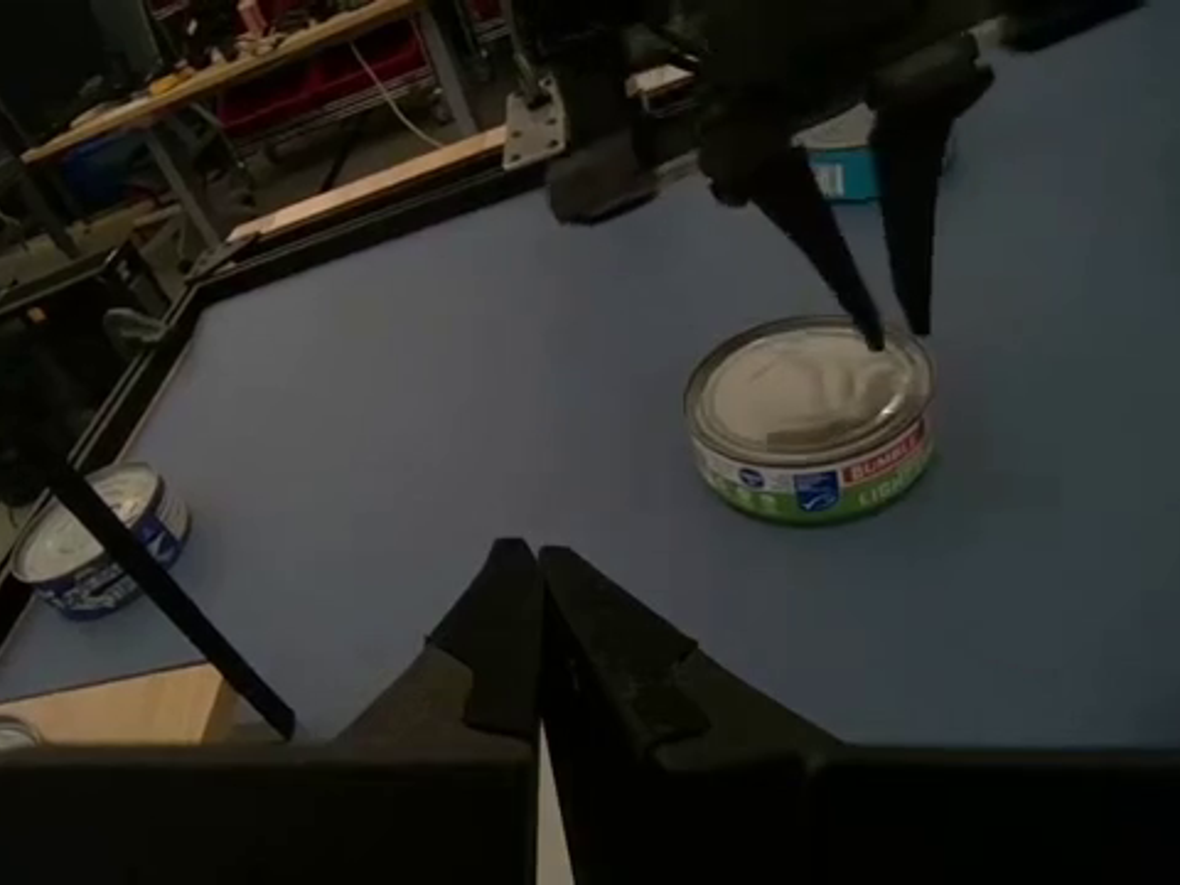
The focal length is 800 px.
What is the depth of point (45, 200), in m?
3.454
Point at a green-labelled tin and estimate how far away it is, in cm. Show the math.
Pixel: (807, 421)
Endpoints: (687, 420), (925, 420)
Apparent size = 925 - 687 = 238 px
True size ≈ 8.0 cm
Distance from the camera = focal length · true size / apparent size = 800 · 8.0 / 238 = 26.9 cm
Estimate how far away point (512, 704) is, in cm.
6.4
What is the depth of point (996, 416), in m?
0.288
